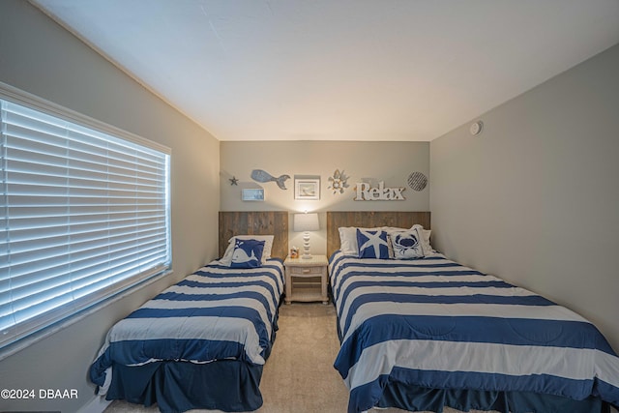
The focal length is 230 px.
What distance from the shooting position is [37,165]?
1.20 m

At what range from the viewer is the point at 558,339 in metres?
1.44

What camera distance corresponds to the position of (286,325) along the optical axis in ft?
8.72

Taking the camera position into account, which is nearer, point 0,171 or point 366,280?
point 0,171

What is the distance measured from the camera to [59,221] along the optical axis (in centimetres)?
130

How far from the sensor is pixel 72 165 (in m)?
1.38

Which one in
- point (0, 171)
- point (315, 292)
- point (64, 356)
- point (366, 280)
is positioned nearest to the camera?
point (0, 171)

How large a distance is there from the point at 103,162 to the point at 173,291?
3.96 ft

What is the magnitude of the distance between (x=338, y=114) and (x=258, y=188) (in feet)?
5.46

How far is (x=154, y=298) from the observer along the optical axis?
2.01 m

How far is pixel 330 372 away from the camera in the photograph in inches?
75.9

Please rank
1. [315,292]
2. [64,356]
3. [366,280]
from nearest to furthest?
1. [64,356]
2. [366,280]
3. [315,292]

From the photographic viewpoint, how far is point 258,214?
11.7 ft

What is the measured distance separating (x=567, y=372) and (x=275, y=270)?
96.4 inches

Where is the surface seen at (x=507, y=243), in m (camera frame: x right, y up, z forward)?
(1.94, -0.36, 2.29)

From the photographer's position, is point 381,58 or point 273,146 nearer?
point 381,58

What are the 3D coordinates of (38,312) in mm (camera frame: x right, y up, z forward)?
(-1390, -545, 1200)

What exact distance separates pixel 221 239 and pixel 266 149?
153cm

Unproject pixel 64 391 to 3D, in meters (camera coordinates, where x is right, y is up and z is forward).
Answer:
(-1.38, -1.04, 1.32)

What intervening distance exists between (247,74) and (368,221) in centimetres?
259

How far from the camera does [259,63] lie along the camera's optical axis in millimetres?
1617

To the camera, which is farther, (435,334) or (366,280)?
(366,280)

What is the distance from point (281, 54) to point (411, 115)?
1.70m
